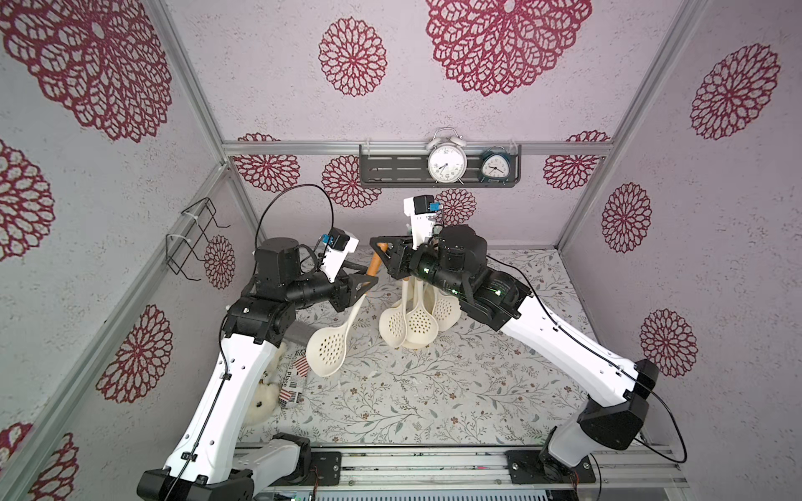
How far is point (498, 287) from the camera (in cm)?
47.2
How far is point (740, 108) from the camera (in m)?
0.620
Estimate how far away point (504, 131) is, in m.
0.927
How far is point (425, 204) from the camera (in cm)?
51.8
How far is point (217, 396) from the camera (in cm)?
40.6
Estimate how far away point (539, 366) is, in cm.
92.6
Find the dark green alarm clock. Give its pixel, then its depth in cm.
(496, 167), 91.5 cm
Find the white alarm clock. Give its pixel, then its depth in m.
(447, 160), 0.887 m
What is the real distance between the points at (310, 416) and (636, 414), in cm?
72.3
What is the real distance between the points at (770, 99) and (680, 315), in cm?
46.1
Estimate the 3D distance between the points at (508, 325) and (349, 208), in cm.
81.9
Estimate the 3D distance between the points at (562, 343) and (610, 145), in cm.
81.3
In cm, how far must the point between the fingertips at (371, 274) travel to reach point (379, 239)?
9.7
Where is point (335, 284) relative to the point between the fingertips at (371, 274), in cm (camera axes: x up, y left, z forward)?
-1.9, 5.9, -8.6
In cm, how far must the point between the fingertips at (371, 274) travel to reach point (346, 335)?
15.7
